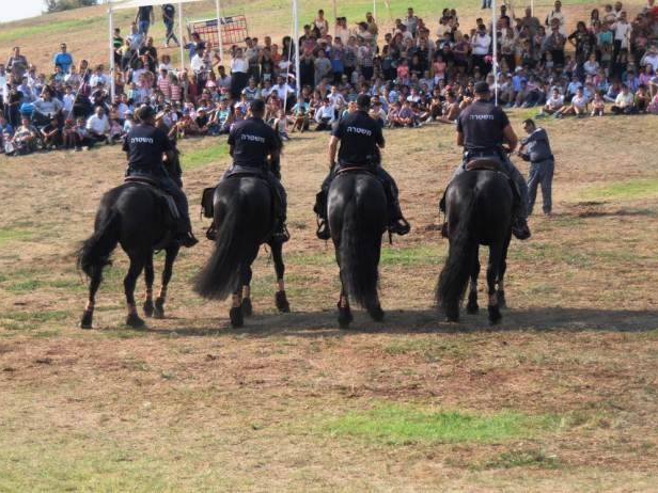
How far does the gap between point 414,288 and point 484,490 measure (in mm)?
8462

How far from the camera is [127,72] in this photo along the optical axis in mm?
39276

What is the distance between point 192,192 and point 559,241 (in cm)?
1005

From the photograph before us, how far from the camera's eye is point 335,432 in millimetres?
10820

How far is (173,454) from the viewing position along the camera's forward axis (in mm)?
10304

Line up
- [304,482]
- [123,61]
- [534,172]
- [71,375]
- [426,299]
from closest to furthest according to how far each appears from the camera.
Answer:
[304,482], [71,375], [426,299], [534,172], [123,61]

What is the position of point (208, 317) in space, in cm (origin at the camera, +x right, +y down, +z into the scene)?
(-150, 89, 1636)

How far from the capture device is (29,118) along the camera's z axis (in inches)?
1410

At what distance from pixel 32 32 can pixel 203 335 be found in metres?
48.9

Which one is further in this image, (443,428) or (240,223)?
(240,223)

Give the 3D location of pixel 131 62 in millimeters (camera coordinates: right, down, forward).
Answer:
(-6060, -5666, 40339)

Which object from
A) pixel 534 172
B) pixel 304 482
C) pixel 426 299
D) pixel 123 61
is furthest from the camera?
pixel 123 61

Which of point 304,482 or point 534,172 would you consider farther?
point 534,172

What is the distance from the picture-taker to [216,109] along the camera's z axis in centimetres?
3509

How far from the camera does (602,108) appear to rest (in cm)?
3301

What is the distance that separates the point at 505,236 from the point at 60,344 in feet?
17.2

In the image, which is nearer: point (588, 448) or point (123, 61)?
point (588, 448)

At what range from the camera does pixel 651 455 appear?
9.97 m

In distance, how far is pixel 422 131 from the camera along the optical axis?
32877 mm

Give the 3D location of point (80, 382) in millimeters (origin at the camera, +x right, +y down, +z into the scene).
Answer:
(-2437, 1336, 12873)

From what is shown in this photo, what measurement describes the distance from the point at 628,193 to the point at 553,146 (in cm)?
492

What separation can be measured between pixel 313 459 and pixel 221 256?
16.9ft

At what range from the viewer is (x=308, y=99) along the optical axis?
35.1m
